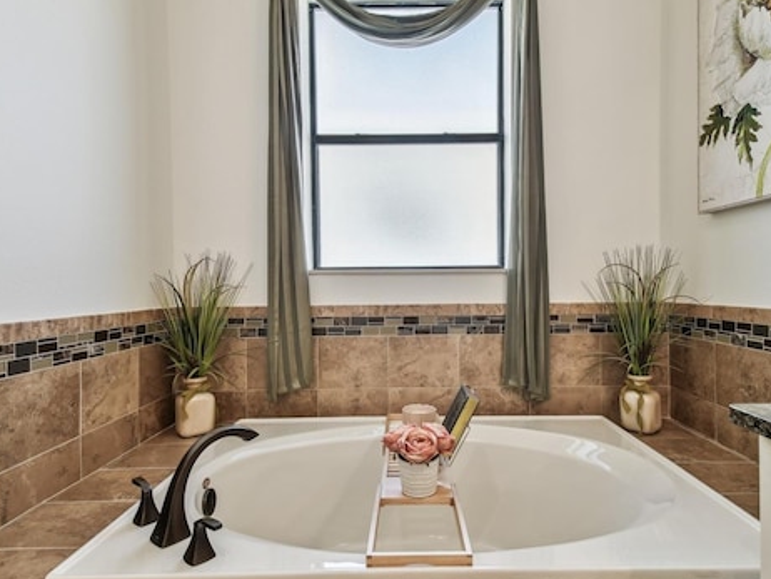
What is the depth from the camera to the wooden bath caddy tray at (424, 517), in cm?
121.8
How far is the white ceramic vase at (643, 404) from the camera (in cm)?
178.9
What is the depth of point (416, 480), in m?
1.27
